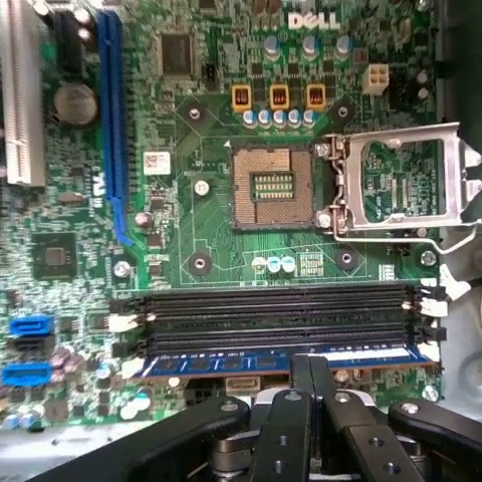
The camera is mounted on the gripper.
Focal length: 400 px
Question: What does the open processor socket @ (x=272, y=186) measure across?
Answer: 3.9 cm.

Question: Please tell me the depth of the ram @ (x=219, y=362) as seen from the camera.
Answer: 18.9 cm.

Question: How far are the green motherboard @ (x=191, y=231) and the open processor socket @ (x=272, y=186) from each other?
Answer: 4.7 cm.

